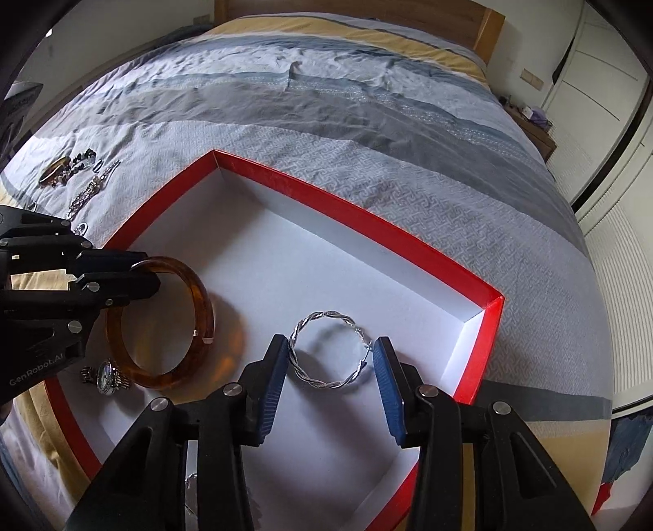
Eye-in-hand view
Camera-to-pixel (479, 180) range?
Roughly 22.2 centimetres
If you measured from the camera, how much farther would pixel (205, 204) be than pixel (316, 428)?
Roughly 5.3 centimetres
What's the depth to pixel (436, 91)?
Roughly 41.8 centimetres
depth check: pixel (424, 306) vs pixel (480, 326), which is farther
Pixel (424, 306)
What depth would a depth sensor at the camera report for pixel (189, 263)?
Roughly 14.1 centimetres
